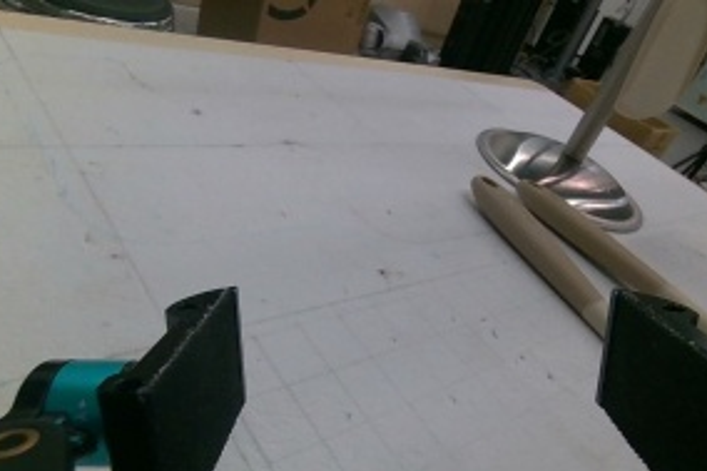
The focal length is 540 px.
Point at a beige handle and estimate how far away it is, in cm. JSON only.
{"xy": [511, 218], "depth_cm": 32.9}
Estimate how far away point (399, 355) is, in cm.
22.4
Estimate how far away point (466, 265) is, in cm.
29.9
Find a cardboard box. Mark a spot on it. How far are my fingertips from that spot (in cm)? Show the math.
Where the fingertips would meet: pixel (417, 335), depth ~ 11.4 cm
Cardboard box: pixel (277, 31), depth ~ 175.7 cm
Ahead = object depth - fingertip depth = 175.7 - 11.4 = 164.3 cm
Right of the fingertips ~ -31.6 cm
Down from the fingertips ~ -88.3 cm
Total distance = sqrt(ahead**2 + right**2 + down**2) = sqrt(164.3**2 + (-31.6)**2 + (-88.3)**2) = 189.2 cm
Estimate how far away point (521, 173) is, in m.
0.42
